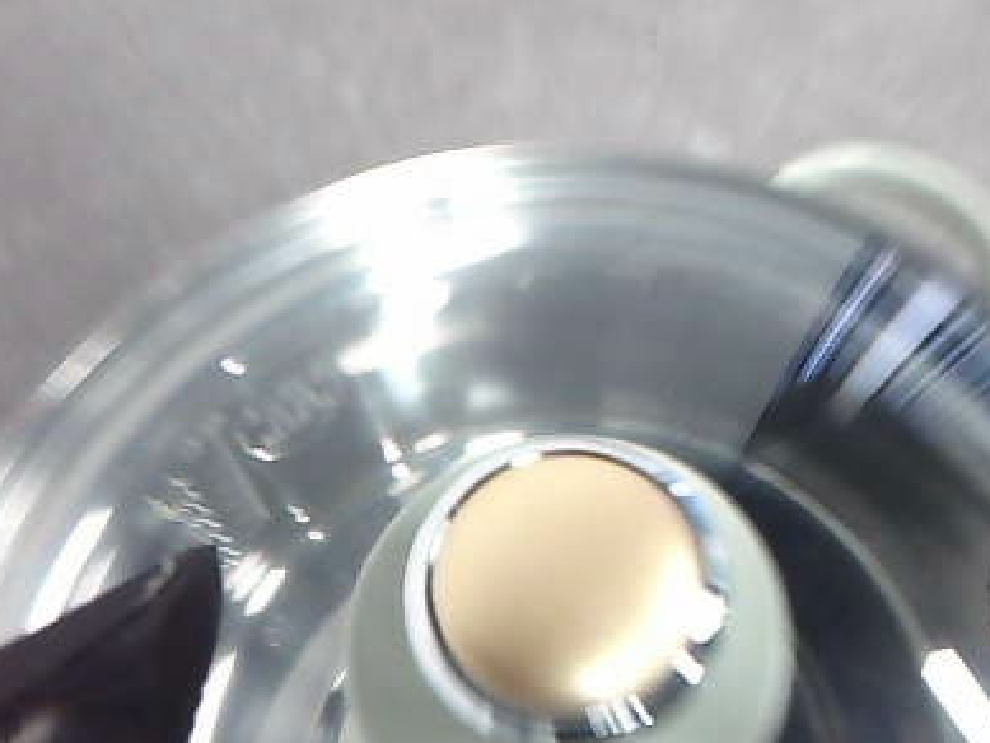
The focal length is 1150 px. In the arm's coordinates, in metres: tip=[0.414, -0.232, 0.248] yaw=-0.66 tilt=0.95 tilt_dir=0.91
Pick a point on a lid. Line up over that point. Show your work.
Lid: pixel (446, 314)
Spot straight below the gripper: (616, 673)
Offset right in the image ~ -0.042 m
Offset up in the image ~ 0.113 m
Image right, in the arm's axes = (cos(yaw), sin(yaw)) = (cos(-0.66), sin(-0.66)) = (0.790, -0.613)
Image up, in the arm's axes = (-sin(yaw), cos(yaw)) = (0.613, 0.790)
Move = offset right * image right + offset up * image up = -0.042 * (0.790, -0.613) + 0.113 * (0.613, 0.790) = (0.036, 0.115) m
New position = tip + move = (0.414, -0.232) + (0.036, 0.115) = (0.450, -0.117) m
Length of the move = sqrt(0.036**2 + 0.115**2) = 0.121 m
Already lined up (within 0.02 m)? 0.121 >= 0.02, so no
